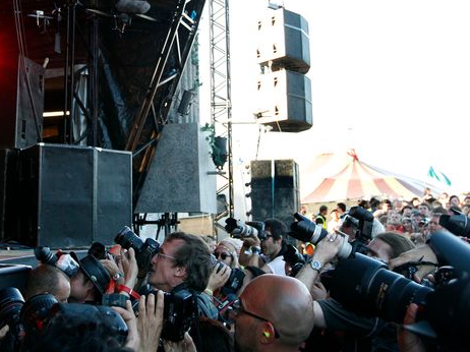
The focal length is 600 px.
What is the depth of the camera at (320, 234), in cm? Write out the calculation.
Endpoints: (291, 223), (352, 251)
True span ≈ 30.6 cm
Span in the image = sqrt((352 - 291)^2 + (251 - 223)^2) = 67 px
Depth = focal length * true span / span in the image = 600 * 30.6 / 67 = 274.0 cm
